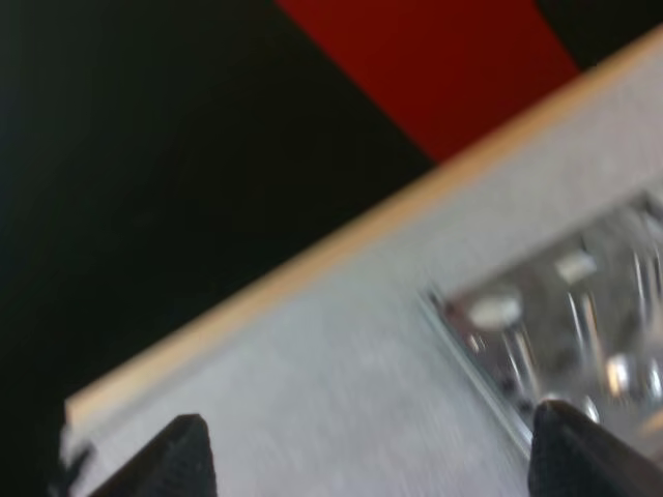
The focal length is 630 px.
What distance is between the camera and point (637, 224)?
0.54 m

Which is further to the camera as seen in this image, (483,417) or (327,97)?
(327,97)

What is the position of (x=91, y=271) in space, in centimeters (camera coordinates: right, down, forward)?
(-42.5, 2.0, 106.8)

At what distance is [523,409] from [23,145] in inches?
31.90

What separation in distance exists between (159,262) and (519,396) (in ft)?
2.56

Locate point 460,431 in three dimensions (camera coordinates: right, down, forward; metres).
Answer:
(0.097, 0.143, 0.528)

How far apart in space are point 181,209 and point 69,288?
0.23m

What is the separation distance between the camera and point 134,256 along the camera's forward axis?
1075 millimetres

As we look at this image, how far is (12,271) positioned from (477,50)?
84.5 cm

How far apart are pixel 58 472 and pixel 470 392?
0.45 metres

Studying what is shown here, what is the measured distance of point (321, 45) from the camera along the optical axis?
98.1 cm

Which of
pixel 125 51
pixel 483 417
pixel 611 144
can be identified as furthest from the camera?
pixel 125 51

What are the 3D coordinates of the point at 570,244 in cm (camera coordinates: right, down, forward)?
(19.6, -1.3, 55.0)

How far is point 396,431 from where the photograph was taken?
1.810 ft

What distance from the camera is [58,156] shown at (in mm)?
953

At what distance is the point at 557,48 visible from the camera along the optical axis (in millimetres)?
1106

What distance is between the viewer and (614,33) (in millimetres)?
1125

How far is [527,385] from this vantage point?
18.38 inches

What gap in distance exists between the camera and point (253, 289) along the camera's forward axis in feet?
2.54

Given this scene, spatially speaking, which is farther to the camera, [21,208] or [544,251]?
[21,208]

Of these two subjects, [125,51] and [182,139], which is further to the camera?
[182,139]

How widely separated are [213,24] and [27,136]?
1.037 ft

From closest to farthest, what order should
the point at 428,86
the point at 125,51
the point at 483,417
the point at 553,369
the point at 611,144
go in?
the point at 553,369 → the point at 483,417 → the point at 611,144 → the point at 125,51 → the point at 428,86
